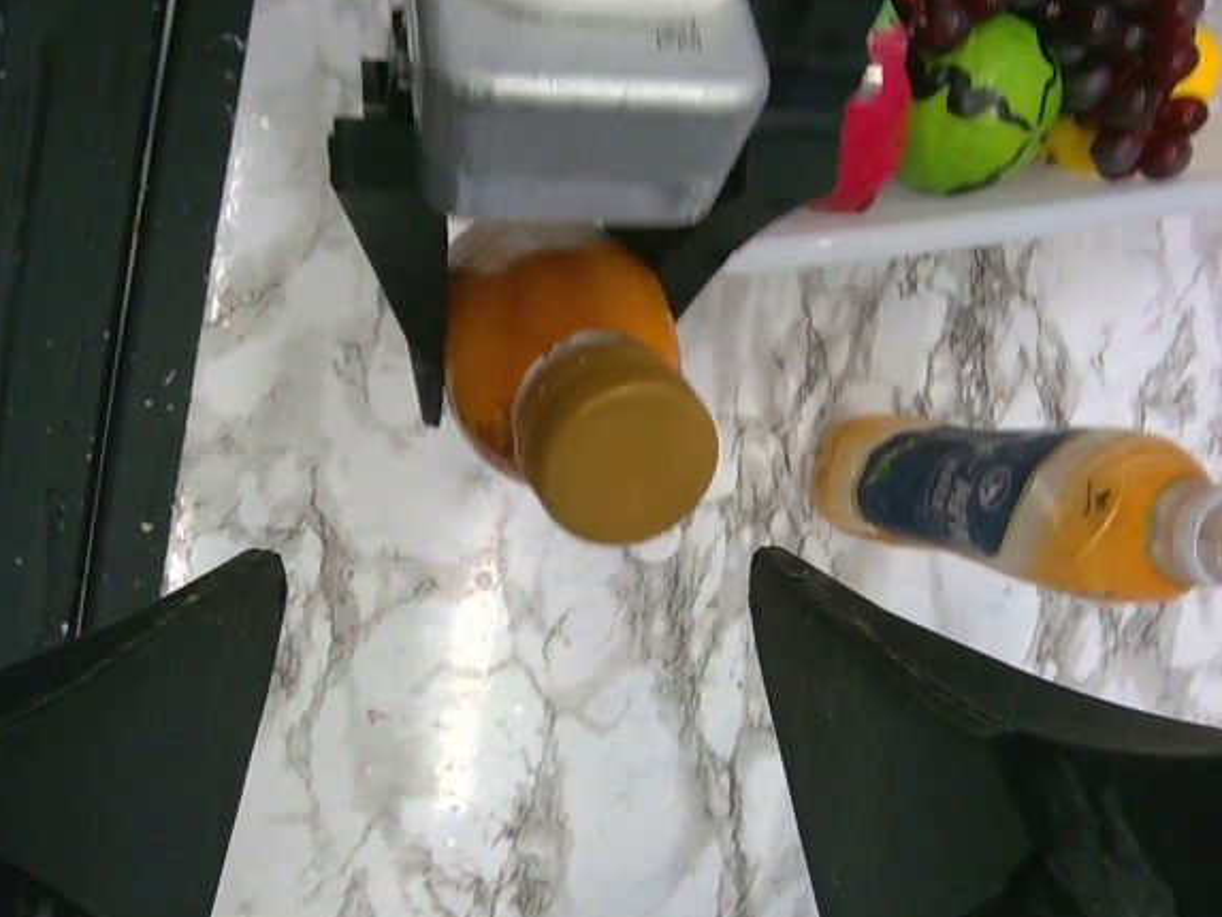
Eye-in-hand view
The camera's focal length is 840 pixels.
- Depth estimate for the blue label, please. No need to be exact.
- approximately 34 cm
- need width of the cap at pixel column 615, row 433
No need to be exact.
- approximately 4 cm
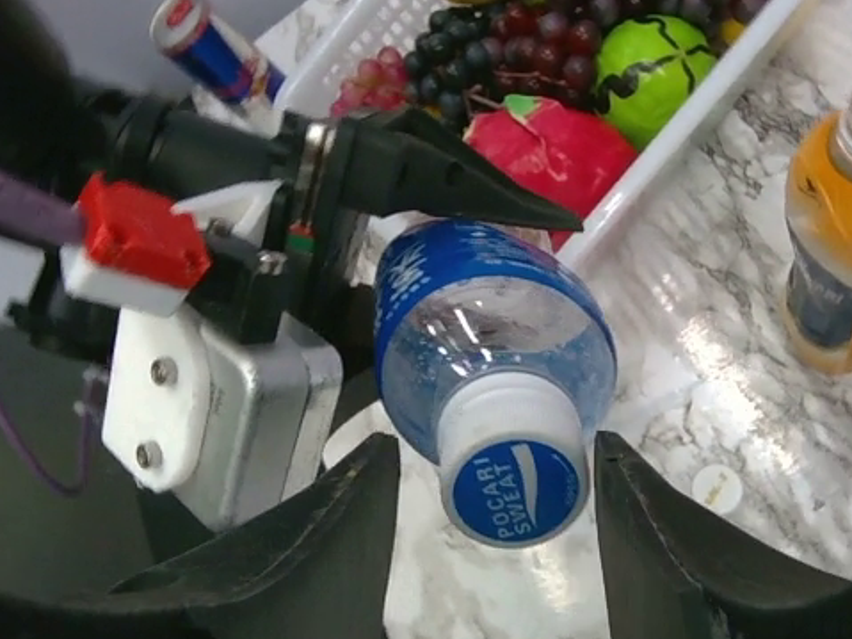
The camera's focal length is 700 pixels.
- Depth estimate for the white cap at pixel column 509, row 428, please. No need to be exact.
- approximately 13 cm
- need width of the white cap at pixel column 509, row 428
No need to be exact.
- approximately 3 cm
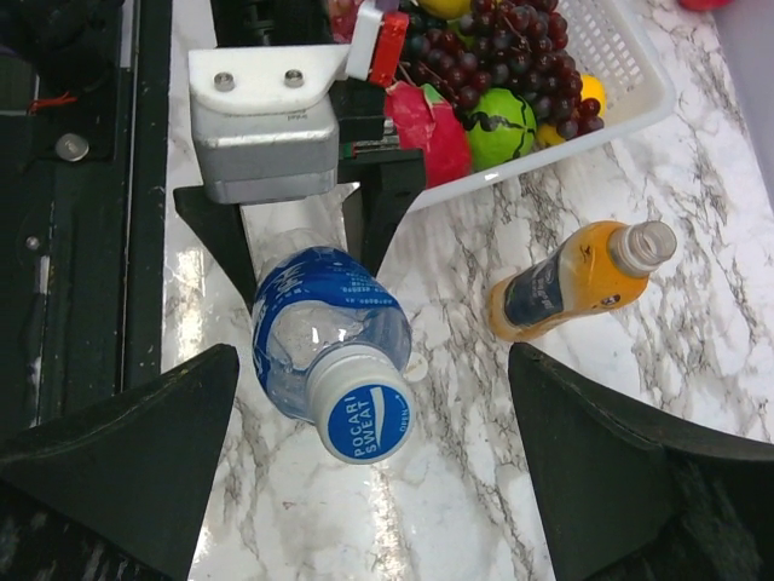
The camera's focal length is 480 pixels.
- Depth estimate for the blue-labelled bottle, please. No need to be exact.
- approximately 17 cm
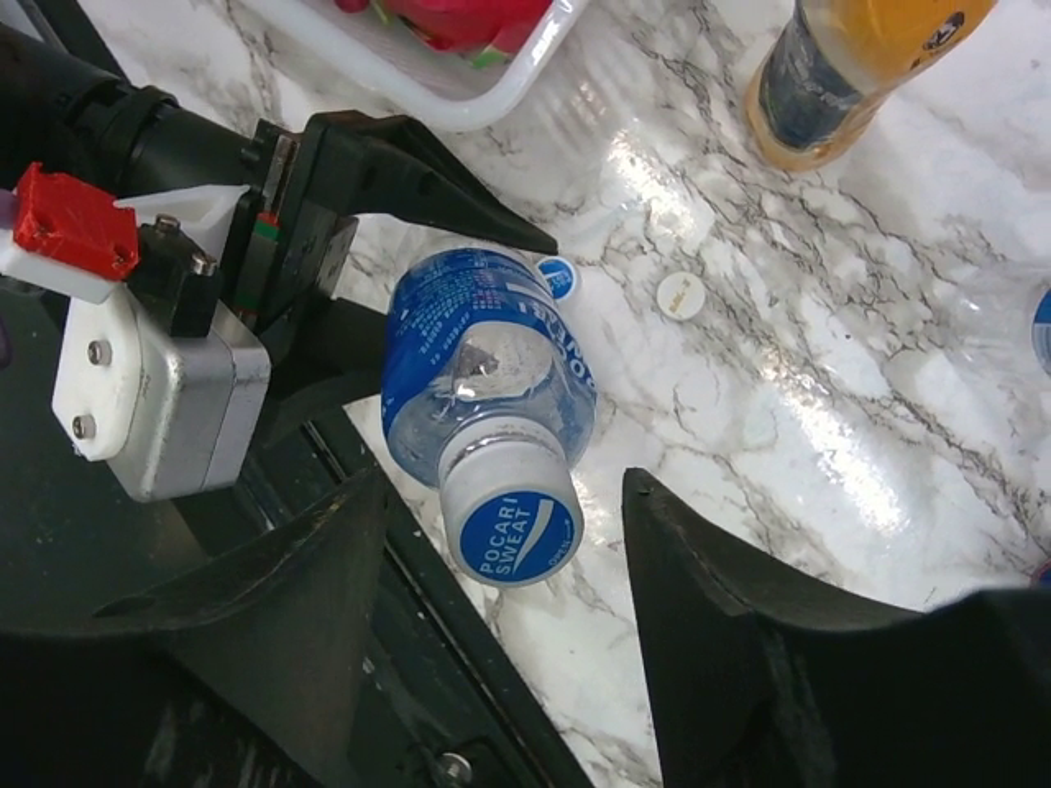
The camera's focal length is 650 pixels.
- Depth estimate for the blue-labelled bottle at pixel column 486, row 376, please. No need to be exact.
- approximately 16 cm
